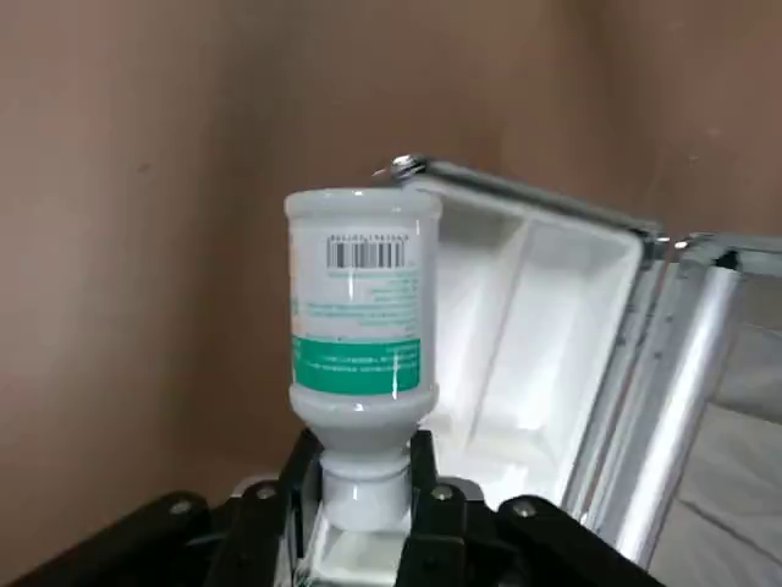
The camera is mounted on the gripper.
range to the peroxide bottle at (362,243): 12 cm
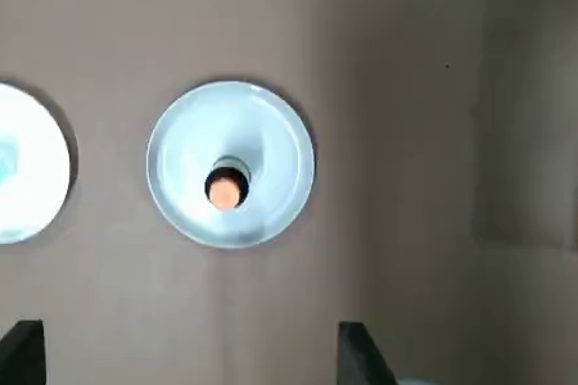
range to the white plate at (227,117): 55 cm
